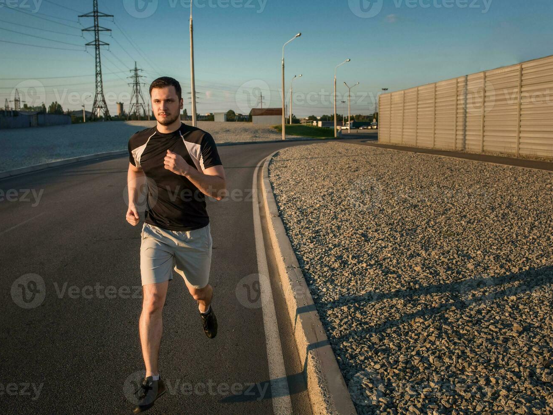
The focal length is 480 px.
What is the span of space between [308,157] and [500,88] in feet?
31.2

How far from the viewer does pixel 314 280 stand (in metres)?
5.37

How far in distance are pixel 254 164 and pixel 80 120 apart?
62634mm

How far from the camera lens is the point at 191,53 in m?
27.2

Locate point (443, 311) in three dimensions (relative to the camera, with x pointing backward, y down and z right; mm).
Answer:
(-4369, 944, 1525)

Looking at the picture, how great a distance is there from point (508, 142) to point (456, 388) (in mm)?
21418

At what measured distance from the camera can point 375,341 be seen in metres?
3.85

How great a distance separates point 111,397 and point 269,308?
2019 millimetres

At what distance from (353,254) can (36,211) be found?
24.5 feet

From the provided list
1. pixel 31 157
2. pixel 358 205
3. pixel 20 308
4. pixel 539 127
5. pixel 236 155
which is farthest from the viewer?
pixel 236 155

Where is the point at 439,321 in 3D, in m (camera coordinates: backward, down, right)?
(-4.14, 0.99, 1.41)

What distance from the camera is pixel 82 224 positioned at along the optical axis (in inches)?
362

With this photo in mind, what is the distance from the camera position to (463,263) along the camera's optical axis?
5.77 meters

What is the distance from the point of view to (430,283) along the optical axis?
5.11m

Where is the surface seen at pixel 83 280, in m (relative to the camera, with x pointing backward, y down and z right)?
(-5.93, 0.89, -2.36)

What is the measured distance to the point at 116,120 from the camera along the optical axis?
7374 cm

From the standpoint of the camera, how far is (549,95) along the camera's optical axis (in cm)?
1886

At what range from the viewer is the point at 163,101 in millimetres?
3506

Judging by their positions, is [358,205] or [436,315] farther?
[358,205]

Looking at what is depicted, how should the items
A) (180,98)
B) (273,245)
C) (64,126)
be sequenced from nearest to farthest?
(180,98)
(273,245)
(64,126)

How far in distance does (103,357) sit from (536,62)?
2093 centimetres

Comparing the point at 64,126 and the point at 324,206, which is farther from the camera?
the point at 64,126

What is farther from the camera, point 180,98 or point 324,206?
point 324,206
